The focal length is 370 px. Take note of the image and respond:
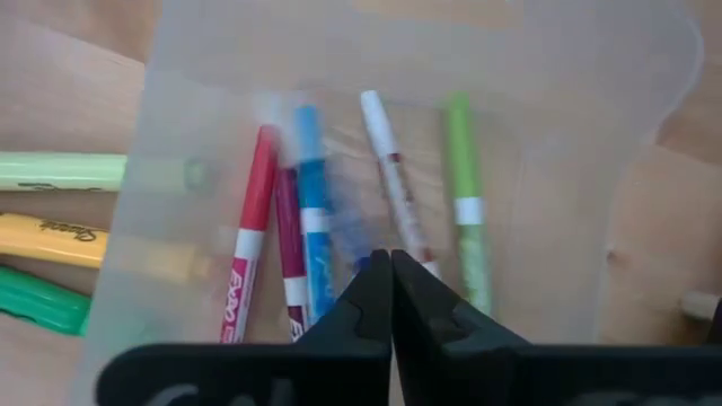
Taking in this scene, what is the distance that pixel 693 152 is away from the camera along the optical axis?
0.544 ft

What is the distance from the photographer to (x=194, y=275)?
167 millimetres

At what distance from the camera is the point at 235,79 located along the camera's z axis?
0.18 meters

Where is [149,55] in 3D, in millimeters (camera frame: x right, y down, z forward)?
(-103, -72, 180)

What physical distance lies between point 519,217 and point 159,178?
0.17 meters

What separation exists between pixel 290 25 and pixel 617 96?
0.523 ft

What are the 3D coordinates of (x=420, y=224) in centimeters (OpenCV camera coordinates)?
(2.8, 1.1, 16.5)

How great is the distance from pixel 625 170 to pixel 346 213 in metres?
0.13

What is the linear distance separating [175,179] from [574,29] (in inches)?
7.91

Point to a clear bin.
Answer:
[632,102]

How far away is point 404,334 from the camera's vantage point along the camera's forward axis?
0.08m

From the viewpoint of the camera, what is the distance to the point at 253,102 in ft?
0.58

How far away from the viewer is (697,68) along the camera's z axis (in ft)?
0.55

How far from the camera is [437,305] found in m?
0.07

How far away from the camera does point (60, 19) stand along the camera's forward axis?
0.18 metres
